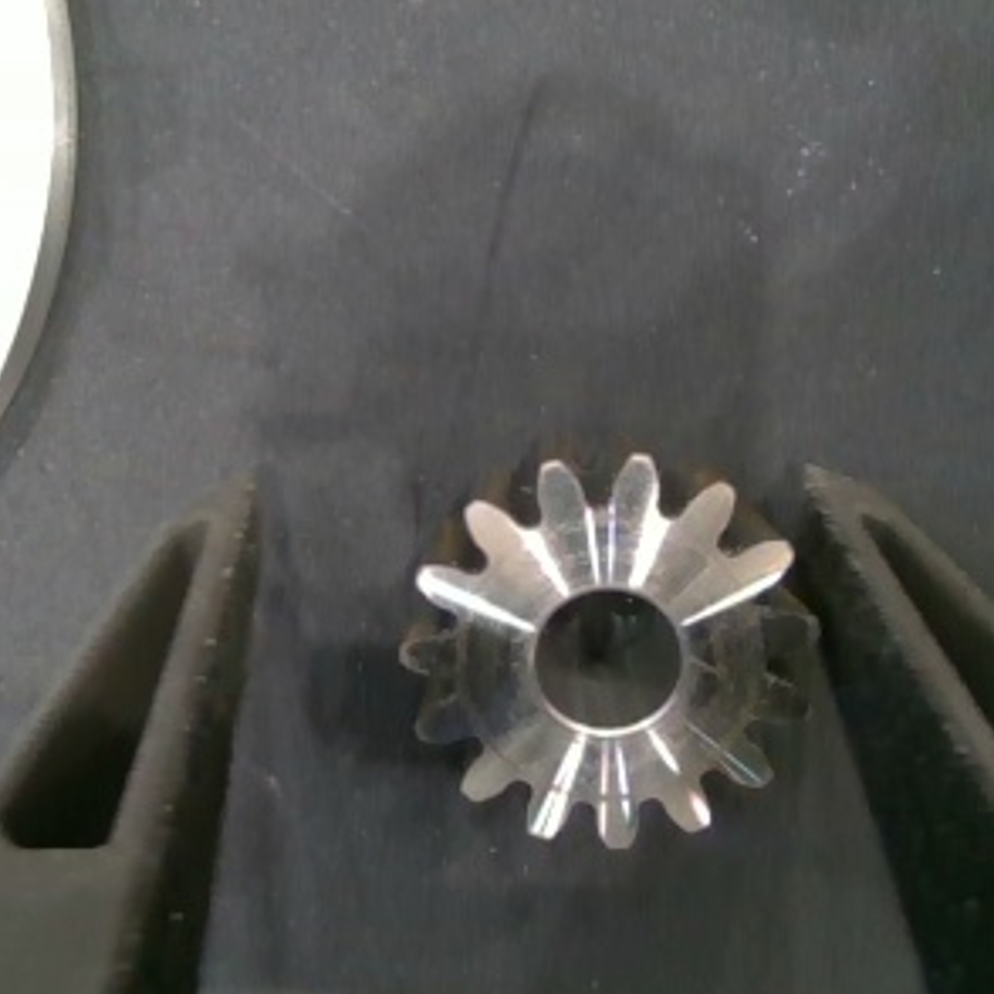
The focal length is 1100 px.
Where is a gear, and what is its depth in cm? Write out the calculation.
Pixel: (603, 660)
Opposite edges: (585, 802), (637, 457)
Apparent size = √((637 - 585)² + (802 - 457)²) = 349 px
True size ≈ 3.6 cm
Depth = focal length × true size / apparent size = 1100 × 3.6 / 349 = 11.3 cm
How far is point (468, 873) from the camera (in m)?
0.146
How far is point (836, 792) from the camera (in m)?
0.139
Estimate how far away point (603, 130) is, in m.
0.123
